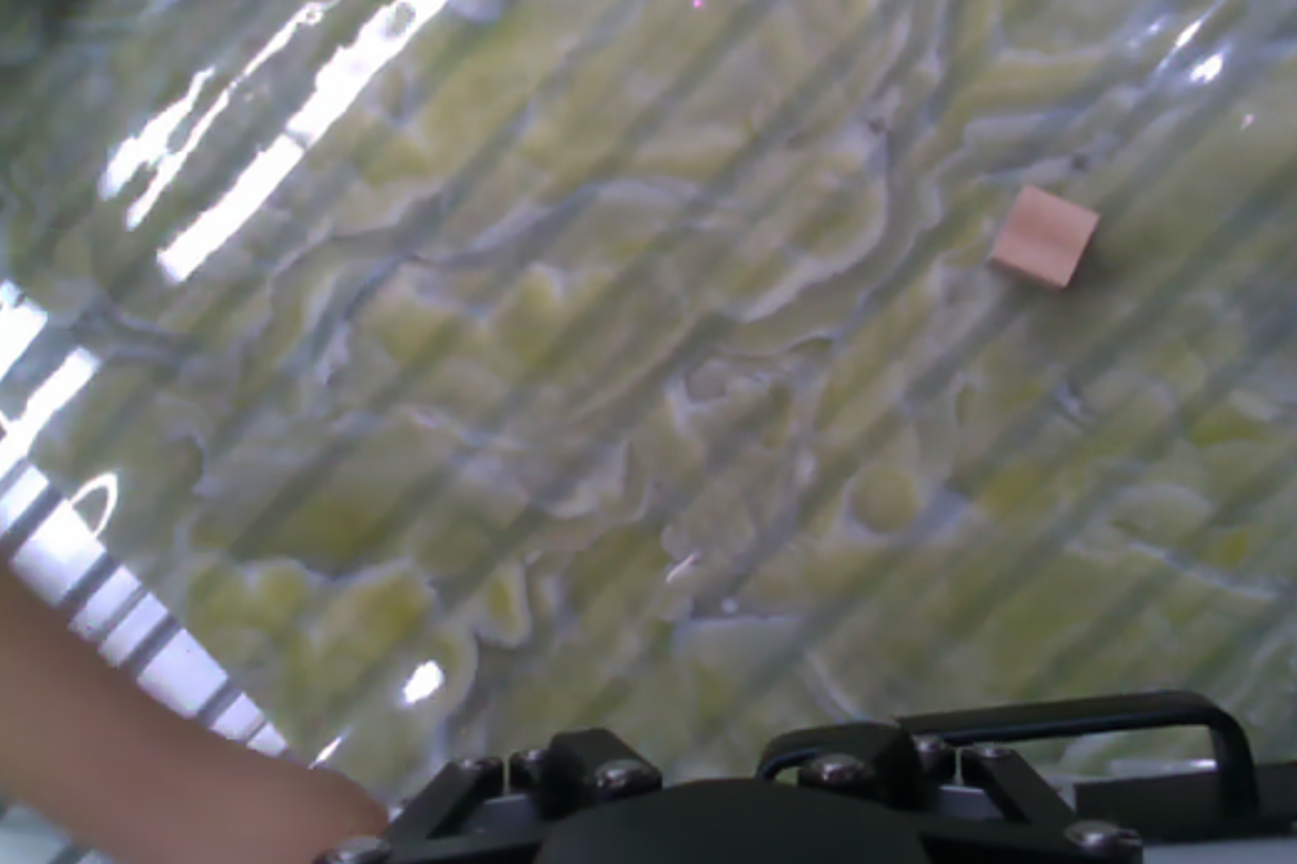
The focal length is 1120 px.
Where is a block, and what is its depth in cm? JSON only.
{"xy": [1046, 232], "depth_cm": 42.8}
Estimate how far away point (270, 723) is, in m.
0.504
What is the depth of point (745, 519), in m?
0.476
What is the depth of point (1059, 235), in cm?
42.7
